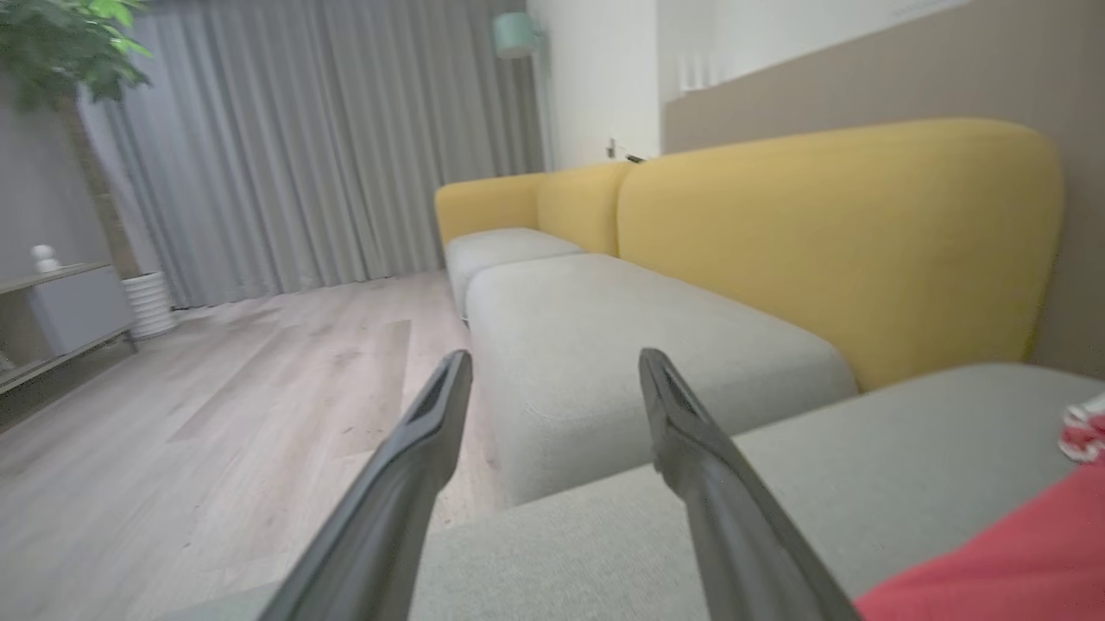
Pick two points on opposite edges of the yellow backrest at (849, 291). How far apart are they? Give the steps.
Physical span ≈ 46.6 cm
Edges: (831, 132), (860, 384)
Span in the image = √((860 - 831)² + (384 - 132)²) = 254 px
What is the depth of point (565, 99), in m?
2.77
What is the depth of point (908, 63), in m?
0.83
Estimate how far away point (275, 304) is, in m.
2.92
